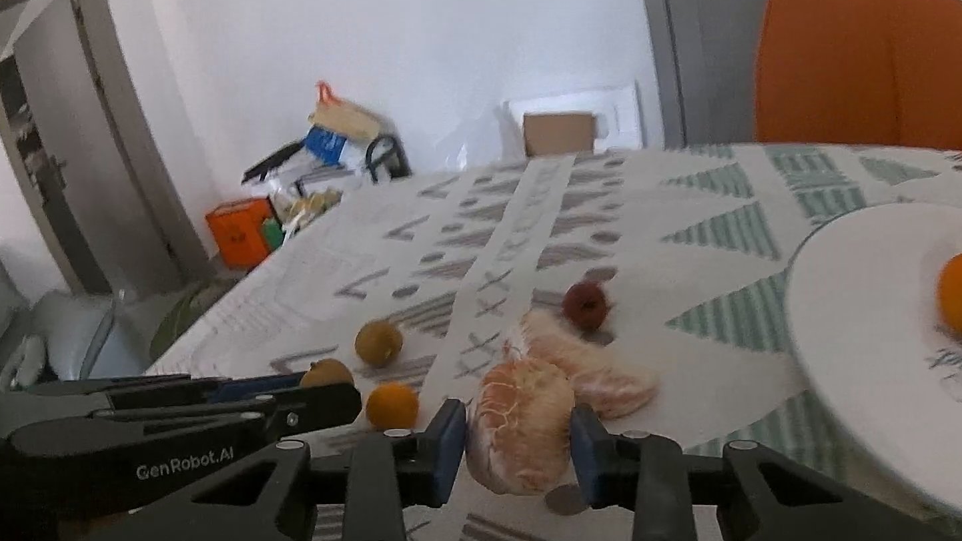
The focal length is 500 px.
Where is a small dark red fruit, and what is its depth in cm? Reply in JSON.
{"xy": [586, 307], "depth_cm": 25.2}
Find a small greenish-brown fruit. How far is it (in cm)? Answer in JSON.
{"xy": [378, 344], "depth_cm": 26.3}
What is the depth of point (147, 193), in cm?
210.8
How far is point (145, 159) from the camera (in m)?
2.002
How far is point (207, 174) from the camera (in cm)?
226.3
